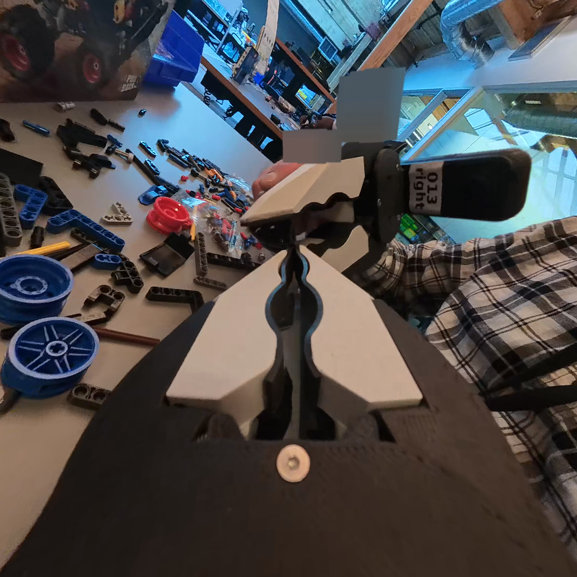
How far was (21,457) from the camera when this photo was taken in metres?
0.111

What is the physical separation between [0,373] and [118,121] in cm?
31.5

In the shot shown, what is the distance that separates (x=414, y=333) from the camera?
0.268ft

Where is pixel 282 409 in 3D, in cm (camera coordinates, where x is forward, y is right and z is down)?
(20.8, -0.3, 9.1)

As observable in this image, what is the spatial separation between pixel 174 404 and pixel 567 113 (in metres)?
4.531

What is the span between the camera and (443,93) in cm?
417.8

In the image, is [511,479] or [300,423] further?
[300,423]

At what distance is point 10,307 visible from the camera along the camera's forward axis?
12.8cm

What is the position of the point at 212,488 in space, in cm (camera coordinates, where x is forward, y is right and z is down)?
(4.8, -1.3, 3.4)

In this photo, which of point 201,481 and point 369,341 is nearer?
point 201,481

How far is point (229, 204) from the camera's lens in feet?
1.190

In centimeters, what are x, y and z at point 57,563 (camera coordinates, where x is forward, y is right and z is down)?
(4.1, -3.3, 3.9)

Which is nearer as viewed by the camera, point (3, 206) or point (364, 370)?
point (364, 370)

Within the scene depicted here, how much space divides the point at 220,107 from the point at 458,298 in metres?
2.165

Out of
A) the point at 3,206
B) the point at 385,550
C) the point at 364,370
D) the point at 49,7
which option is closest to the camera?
the point at 385,550

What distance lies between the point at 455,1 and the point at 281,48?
100.03 inches

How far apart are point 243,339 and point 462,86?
17.414 ft

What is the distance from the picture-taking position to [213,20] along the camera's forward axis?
14.342 ft

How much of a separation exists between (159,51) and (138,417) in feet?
2.086

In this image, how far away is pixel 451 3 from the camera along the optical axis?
3065 mm

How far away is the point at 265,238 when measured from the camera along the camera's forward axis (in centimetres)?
14.5

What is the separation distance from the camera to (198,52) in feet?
1.667

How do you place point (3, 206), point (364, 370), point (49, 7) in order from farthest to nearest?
point (49, 7) → point (3, 206) → point (364, 370)
